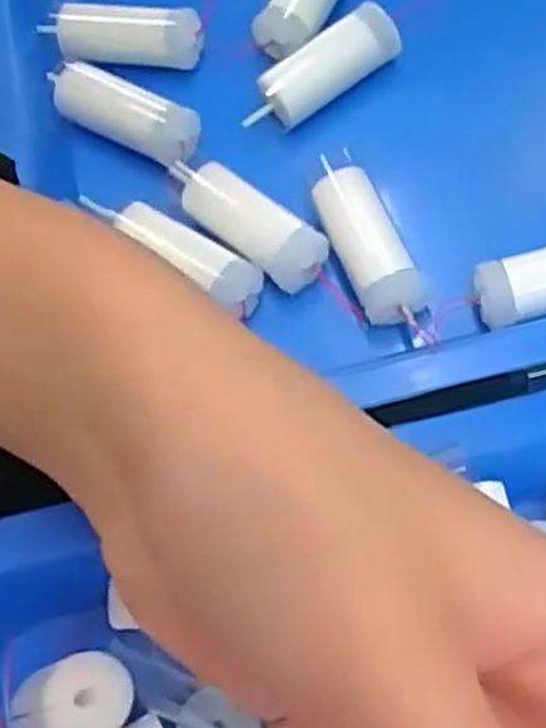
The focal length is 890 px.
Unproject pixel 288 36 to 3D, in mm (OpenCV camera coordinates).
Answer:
(6, -115, 304)

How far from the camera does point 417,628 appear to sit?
0.462ft

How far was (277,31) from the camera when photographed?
304 millimetres

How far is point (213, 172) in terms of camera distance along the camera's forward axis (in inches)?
11.16

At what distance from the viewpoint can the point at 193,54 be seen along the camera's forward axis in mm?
313

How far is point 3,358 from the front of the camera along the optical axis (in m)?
0.192

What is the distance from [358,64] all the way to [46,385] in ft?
0.571

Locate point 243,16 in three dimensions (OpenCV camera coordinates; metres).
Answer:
(-0.011, -0.128, 0.321)

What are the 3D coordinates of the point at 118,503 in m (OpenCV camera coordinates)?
(-0.027, 0.024, 0.162)

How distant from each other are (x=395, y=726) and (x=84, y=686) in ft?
0.335

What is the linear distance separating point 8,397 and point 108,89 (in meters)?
0.139

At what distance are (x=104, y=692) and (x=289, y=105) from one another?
0.186 metres

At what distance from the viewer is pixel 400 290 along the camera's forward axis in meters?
0.262

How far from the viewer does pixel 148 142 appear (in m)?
0.294

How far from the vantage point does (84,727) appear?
0.702ft

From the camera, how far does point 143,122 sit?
0.291m
